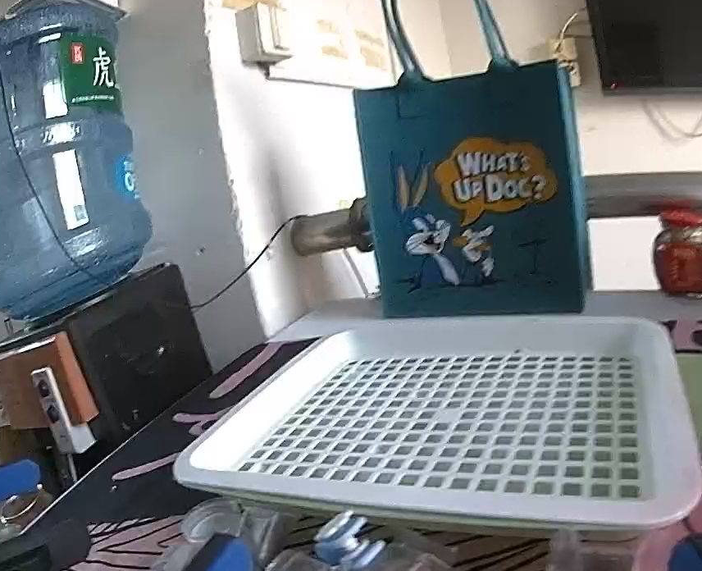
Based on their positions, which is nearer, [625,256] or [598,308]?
[598,308]

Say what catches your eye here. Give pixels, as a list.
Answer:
- white perforated tray [271,477]
- water bottle [49,165]

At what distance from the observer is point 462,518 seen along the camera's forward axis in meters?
0.203

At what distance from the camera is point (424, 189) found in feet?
1.966

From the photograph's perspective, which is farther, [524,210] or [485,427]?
[524,210]

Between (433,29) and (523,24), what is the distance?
292 mm

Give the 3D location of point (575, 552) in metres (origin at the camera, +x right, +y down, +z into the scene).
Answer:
(0.088, 0.107, 0.167)

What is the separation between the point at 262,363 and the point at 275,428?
0.193m

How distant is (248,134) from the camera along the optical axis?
695mm

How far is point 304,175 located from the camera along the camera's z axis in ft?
2.687

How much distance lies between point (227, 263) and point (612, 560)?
0.623m

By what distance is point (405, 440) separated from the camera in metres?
0.325

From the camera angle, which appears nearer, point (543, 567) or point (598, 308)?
point (543, 567)

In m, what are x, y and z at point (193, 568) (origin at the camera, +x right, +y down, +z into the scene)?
(-0.035, 0.055, 0.089)

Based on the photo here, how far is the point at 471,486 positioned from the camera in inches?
9.95

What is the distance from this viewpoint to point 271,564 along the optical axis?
0.224 m

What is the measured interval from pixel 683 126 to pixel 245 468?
1.613 m

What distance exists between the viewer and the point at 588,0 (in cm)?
127.5
